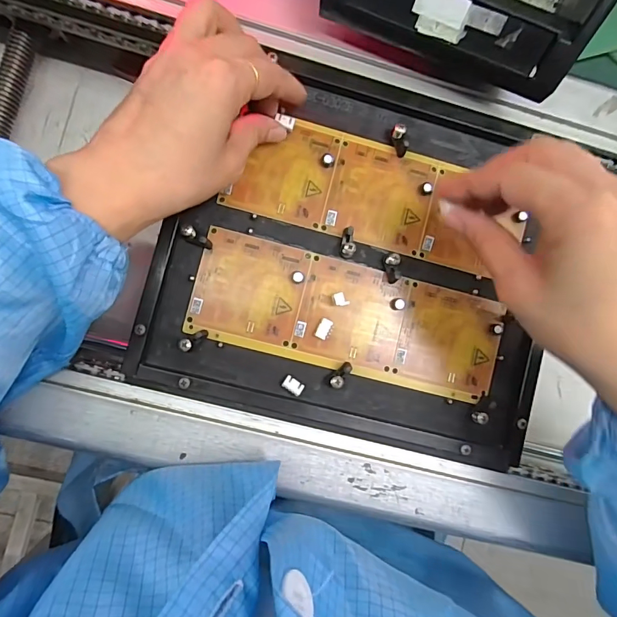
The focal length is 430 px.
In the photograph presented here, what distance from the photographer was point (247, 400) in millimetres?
285

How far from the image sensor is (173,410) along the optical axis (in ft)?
0.91

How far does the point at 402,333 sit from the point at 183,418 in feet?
0.51

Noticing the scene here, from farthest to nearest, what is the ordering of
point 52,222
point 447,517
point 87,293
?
point 447,517 > point 87,293 > point 52,222

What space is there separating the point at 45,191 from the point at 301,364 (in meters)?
0.18

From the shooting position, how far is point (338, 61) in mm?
296

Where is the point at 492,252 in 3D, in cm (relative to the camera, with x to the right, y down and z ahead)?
(9.4, -2.8, 22.0)

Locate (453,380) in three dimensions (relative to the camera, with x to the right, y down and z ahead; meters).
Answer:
(0.101, 0.050, 0.300)

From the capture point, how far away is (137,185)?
21.2cm

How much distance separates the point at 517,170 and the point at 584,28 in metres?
0.11

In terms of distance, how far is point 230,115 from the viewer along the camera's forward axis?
22.3cm

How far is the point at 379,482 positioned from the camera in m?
0.29

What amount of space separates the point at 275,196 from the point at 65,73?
25.8 centimetres

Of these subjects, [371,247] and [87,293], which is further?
[371,247]

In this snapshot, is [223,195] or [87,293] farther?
[223,195]

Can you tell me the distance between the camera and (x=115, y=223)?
0.711 ft

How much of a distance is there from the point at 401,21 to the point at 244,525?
29.0cm

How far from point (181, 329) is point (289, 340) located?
7.1 cm

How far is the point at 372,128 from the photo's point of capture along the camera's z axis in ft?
0.99

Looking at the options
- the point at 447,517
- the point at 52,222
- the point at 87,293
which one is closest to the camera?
the point at 52,222

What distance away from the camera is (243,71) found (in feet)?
0.72

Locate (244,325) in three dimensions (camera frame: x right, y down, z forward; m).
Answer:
(-0.043, 0.011, 0.290)

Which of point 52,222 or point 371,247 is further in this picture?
point 371,247
